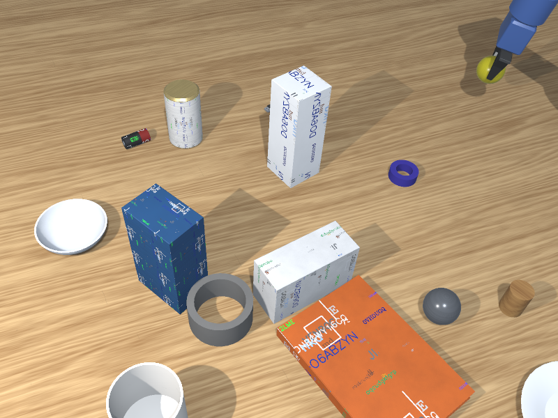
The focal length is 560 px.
The picture puts the spot at (466,253) at a depth of 96.9cm.
Checking the spot at (487,44) against the book at pixel (371,358), the farther from the camera turns out to be the spot at (487,44).
A straight line from the box at pixel (166,244) to the bowl at pixel (70,226) would be 30.4cm long.
The real-world distance between the spot at (487,44) and the book at pixel (371,358) is approximately 96.0cm.
The real-world distance between the spot at (297,323) and the spot at (317,103) is approximately 36.1cm.
From the spot at (459,84) to the spot at (466,253) it is 49.7cm.
Ranking the box at pixel (166,244) and the bowl at pixel (70,226) by depth, the farther comes out as the bowl.
The estimated depth of the spot at (529,141) from the camera is 117.6cm.
